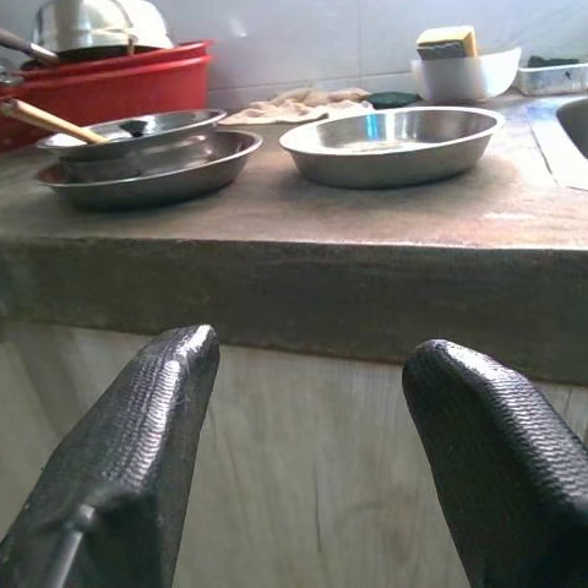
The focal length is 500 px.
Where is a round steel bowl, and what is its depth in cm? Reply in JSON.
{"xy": [192, 178], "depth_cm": 36.1}
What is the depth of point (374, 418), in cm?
34.9
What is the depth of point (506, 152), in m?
0.395
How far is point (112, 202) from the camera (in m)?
0.363
